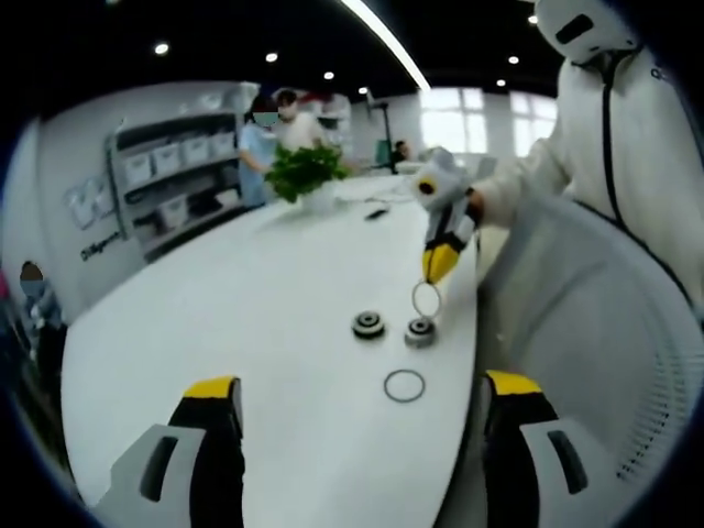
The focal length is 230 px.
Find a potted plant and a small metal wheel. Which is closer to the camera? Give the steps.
Potted plant: at (304, 173), depth ≈ 81.7 cm
Small metal wheel: at (367, 325), depth ≈ 29.3 cm
Compare the depths: 29.3 < 81.7
Answer: small metal wheel
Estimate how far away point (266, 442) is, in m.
0.171
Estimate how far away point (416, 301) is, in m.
0.352
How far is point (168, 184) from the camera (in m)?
1.849
